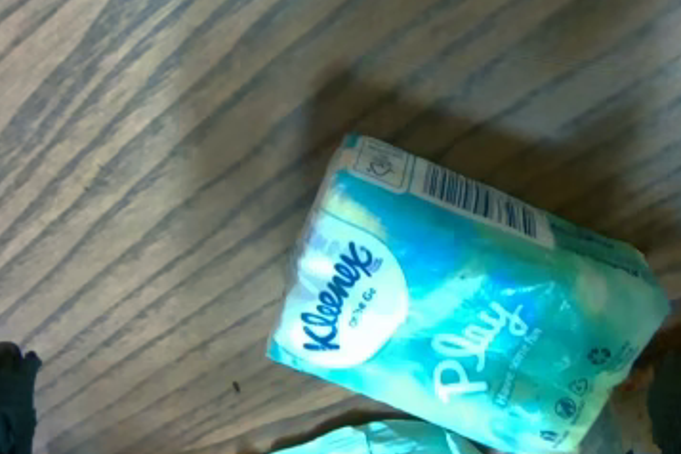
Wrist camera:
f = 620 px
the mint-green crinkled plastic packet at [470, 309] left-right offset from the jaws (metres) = 0.02 right
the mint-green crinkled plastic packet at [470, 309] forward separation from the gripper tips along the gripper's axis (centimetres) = 3
